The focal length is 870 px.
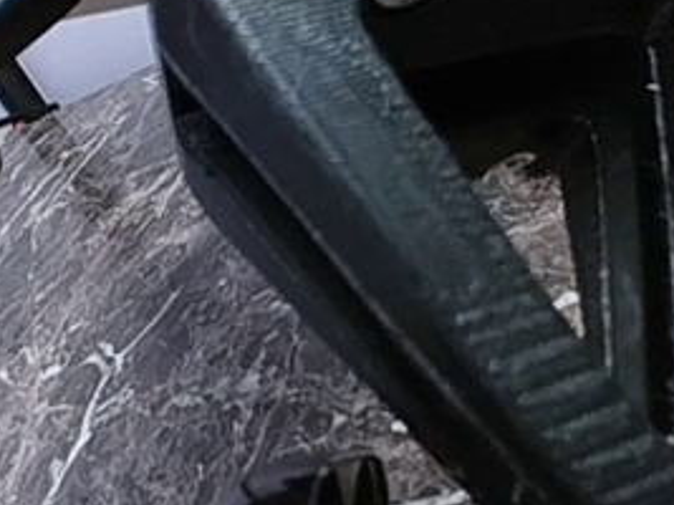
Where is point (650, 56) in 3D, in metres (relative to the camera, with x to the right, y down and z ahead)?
(0.033, -0.022, 0.088)

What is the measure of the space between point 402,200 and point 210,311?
0.306 m

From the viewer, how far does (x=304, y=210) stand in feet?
0.258

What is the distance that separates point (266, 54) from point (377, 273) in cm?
2.1

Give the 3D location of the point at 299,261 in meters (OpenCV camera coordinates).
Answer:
(-0.004, 0.001, 0.095)

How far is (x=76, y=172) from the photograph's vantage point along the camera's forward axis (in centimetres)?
61.4

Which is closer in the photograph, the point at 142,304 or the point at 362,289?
the point at 362,289

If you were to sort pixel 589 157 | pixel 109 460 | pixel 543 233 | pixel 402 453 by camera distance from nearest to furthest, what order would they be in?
1. pixel 589 157
2. pixel 402 453
3. pixel 543 233
4. pixel 109 460

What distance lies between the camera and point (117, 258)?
1.516 ft

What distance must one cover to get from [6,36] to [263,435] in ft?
0.706

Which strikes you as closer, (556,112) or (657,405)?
(657,405)

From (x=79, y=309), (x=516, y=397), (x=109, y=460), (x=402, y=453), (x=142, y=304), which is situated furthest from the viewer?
(x=79, y=309)

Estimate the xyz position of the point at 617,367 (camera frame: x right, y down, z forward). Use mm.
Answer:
(29, 12, 87)

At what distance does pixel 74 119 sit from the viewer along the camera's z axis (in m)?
0.738

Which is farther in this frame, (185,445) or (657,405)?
(185,445)

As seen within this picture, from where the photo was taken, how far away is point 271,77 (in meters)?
0.071

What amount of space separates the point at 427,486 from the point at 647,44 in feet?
0.570

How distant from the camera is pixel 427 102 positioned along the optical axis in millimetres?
99

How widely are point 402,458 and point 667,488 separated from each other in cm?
18.6

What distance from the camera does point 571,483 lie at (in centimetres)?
6.9

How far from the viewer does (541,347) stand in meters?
0.071

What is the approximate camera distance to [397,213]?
71 mm
